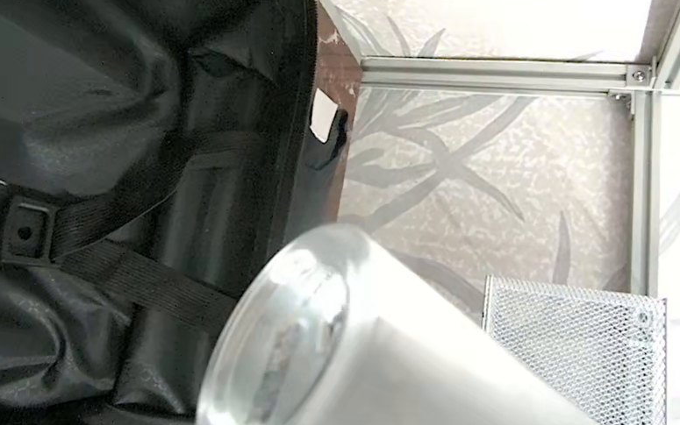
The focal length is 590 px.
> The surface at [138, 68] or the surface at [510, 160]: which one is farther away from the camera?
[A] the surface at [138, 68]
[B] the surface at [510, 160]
[B] the surface at [510, 160]
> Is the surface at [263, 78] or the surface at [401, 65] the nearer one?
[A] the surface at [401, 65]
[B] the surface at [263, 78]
[B] the surface at [263, 78]
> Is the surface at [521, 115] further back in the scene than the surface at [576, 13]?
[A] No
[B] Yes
[B] Yes
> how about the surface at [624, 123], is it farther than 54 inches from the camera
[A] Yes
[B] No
[B] No
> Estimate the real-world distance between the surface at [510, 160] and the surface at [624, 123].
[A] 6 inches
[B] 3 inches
[A] 6 inches
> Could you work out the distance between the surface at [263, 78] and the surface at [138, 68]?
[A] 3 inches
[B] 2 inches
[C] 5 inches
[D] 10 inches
[A] 3 inches
